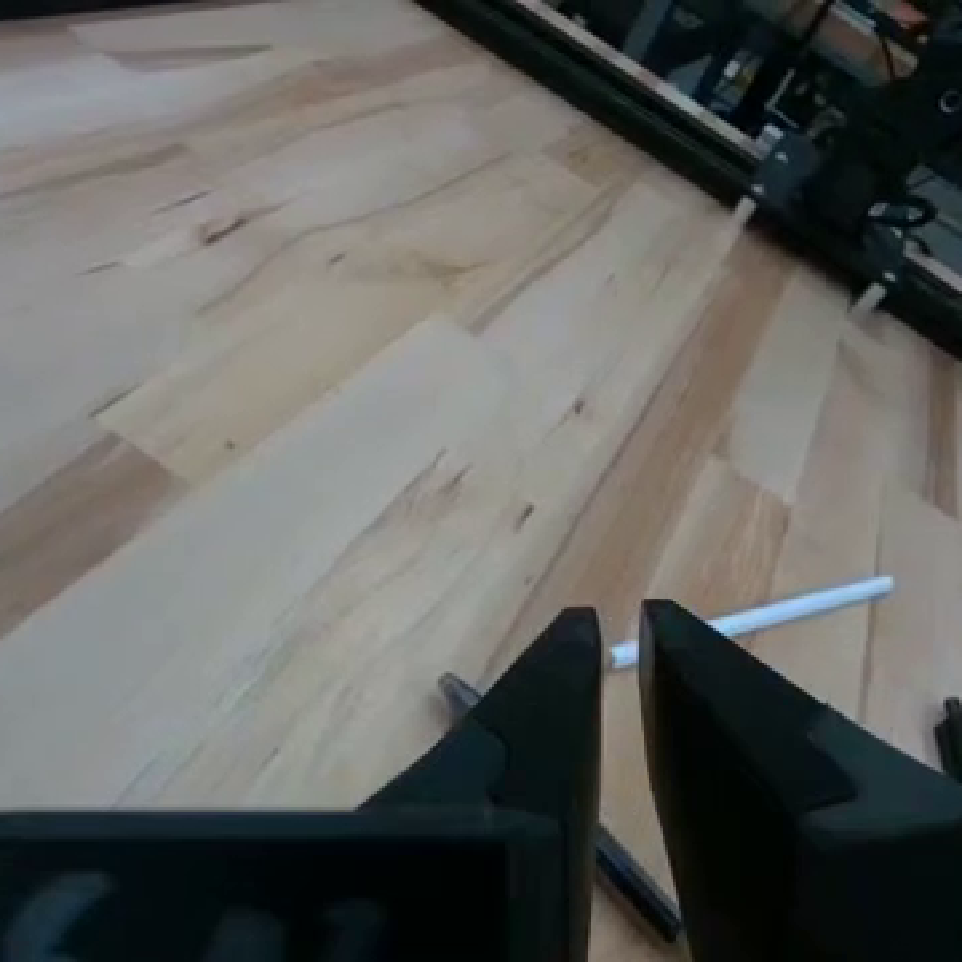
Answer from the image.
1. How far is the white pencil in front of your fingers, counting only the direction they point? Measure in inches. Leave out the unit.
7.7
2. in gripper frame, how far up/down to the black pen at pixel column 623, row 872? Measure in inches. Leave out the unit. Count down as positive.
4.4
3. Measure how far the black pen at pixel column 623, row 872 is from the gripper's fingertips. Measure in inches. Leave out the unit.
5.3
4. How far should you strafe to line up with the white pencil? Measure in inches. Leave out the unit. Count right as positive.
3.4
